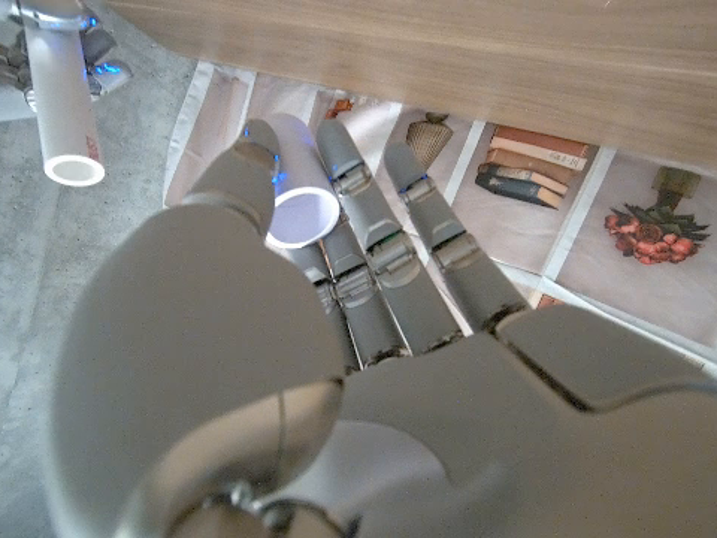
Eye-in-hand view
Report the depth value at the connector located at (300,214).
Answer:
roughly 5.3 inches
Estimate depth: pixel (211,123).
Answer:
roughly 32.0 inches
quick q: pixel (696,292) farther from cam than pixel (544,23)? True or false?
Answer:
true
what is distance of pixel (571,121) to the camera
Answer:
roughly 17.3 inches
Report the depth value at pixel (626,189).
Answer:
roughly 17.6 inches
